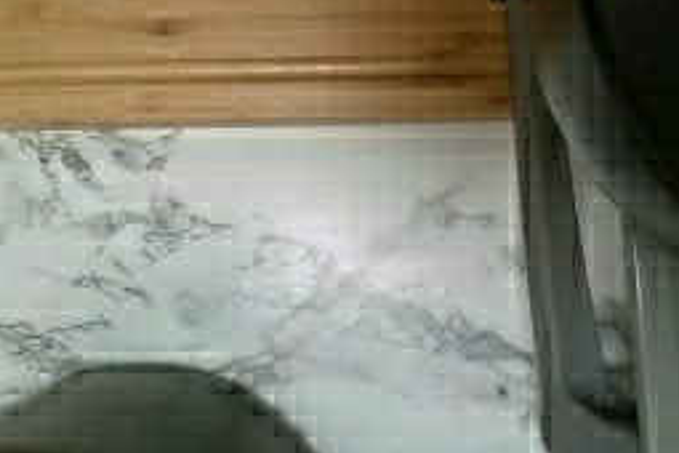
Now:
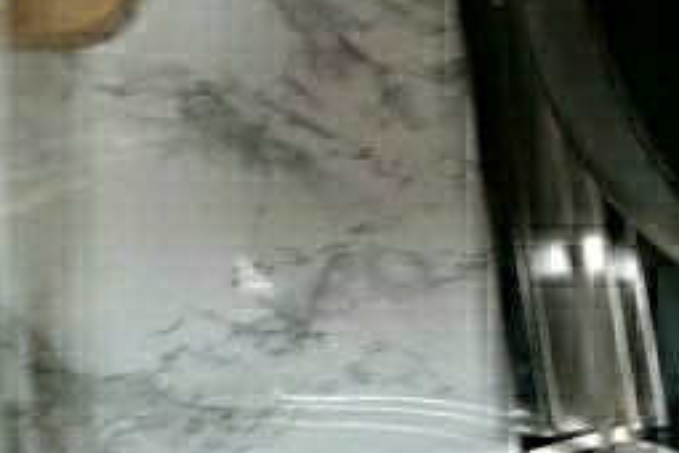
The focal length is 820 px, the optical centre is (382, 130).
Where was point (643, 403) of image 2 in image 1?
out of view
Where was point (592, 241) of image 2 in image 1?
out of view
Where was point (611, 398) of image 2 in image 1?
out of view
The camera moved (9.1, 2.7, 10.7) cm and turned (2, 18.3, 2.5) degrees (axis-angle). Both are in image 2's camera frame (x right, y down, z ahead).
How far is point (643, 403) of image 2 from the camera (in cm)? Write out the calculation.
Match in image 1: out of view, so can't triangulate
Depth ≈ 22.7 cm
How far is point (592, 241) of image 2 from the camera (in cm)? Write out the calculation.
Match in image 1: out of view, so can't triangulate
Depth ≈ 23.6 cm
